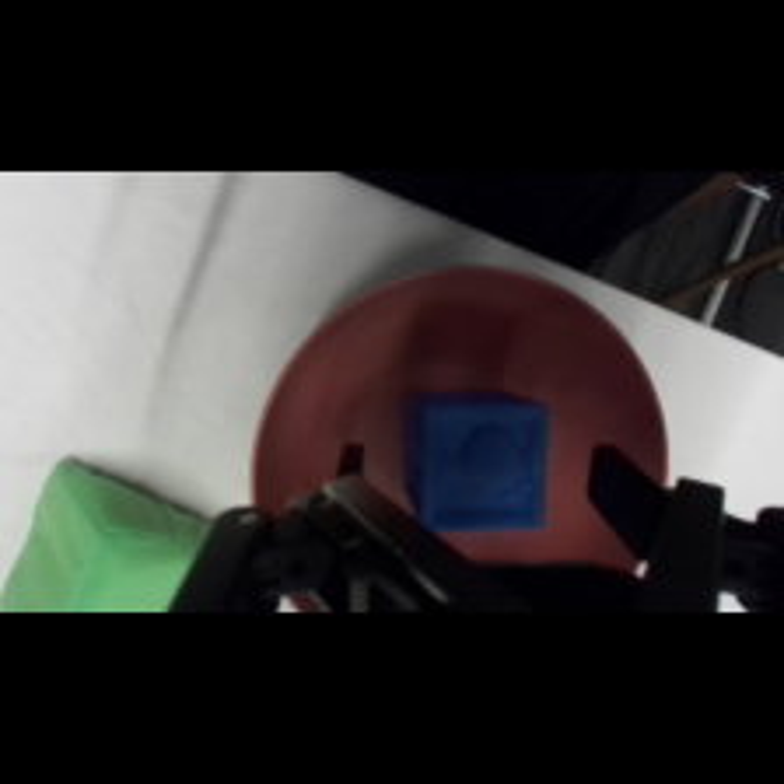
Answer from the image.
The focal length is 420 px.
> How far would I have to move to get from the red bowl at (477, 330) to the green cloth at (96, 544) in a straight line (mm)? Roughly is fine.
194
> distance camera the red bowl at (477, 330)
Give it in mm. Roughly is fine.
210
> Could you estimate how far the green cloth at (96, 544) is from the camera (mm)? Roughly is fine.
176
